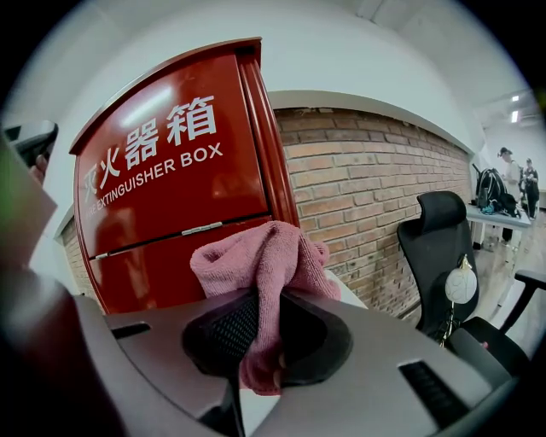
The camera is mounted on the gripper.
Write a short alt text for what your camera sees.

A robot gripper holds a pink cloth in a room with a fire extinguisher cabinet, a brick wall and a black chair.

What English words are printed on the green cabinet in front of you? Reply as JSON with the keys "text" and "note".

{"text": "FIRE EXTINGUISHER BOX", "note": "The cabinet is red, not green."}

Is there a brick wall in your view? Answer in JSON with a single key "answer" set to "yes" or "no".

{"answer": "yes"}

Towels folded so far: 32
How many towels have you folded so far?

So far, 32 towels have been folded.

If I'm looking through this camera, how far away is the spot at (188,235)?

4.4 in

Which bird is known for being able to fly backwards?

The hummingbird is known for being able to fly backwards.

